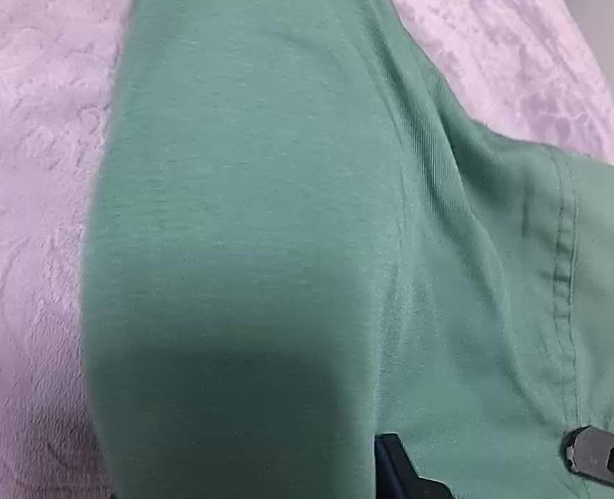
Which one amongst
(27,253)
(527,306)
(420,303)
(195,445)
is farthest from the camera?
(527,306)

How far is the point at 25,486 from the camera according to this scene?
0.094 m

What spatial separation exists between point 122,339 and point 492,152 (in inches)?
6.97

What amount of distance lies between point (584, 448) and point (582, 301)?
7.8 centimetres

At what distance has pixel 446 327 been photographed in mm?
155

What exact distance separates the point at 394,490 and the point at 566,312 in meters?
0.149

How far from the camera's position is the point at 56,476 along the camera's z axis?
0.327 feet

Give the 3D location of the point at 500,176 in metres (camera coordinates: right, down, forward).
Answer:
(0.090, -0.037, 0.187)

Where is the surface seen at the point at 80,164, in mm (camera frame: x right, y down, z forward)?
(-76, -32, 132)

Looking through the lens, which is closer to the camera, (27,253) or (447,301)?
(27,253)

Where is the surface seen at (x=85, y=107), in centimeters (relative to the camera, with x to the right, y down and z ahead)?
(-7.9, -5.5, 13.9)

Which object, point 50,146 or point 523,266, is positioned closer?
point 50,146

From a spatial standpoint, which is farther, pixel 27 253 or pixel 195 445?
pixel 27 253

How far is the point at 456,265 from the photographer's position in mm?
162

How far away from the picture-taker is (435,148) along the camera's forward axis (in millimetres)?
167

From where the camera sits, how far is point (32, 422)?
0.334 feet

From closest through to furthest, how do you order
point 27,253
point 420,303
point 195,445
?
point 195,445 < point 27,253 < point 420,303

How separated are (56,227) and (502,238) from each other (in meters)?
0.180

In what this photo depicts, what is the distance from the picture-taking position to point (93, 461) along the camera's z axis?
10.7 centimetres

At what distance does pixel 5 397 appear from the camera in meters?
0.100

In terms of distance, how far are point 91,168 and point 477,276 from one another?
148mm

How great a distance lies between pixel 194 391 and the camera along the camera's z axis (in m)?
0.077

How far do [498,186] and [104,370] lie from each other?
0.586 feet
